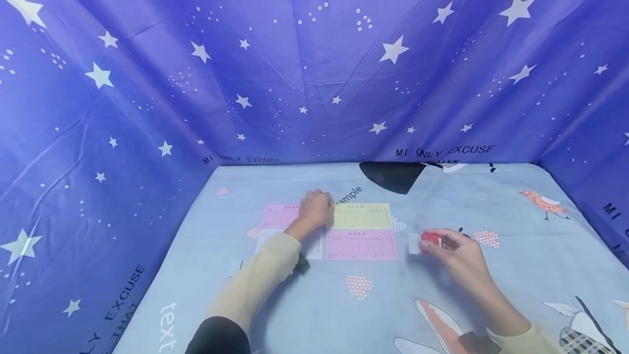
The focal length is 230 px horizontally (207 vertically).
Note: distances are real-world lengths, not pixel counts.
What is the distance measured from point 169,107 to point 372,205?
60.2cm

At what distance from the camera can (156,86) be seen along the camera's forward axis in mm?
535

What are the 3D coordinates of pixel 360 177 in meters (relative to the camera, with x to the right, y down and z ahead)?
(0.147, 0.002, 0.689)

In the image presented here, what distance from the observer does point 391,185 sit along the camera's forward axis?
2.152 ft

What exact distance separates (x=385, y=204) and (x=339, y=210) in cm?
12.3

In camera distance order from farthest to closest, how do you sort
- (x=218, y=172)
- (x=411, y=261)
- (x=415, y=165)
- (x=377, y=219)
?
1. (x=218, y=172)
2. (x=415, y=165)
3. (x=377, y=219)
4. (x=411, y=261)

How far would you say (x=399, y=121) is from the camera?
579mm

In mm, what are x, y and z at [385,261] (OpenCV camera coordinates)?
(168, 213, 520)

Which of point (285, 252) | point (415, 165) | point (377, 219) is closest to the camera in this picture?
point (285, 252)

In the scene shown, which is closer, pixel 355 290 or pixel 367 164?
pixel 355 290

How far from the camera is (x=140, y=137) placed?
0.529 meters

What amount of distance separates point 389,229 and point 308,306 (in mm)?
270

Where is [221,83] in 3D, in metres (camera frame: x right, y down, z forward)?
(-0.211, -0.244, 0.538)

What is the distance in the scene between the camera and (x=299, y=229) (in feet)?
1.668

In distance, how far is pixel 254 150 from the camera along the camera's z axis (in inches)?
28.10

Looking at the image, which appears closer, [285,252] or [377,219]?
[285,252]

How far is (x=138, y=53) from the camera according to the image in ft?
1.532

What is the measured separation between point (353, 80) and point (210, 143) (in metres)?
0.490

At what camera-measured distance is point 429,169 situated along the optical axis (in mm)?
670

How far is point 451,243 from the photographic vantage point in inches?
16.83

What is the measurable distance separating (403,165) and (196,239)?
0.637 metres

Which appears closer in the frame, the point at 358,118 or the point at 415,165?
the point at 358,118

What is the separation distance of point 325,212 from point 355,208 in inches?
4.42
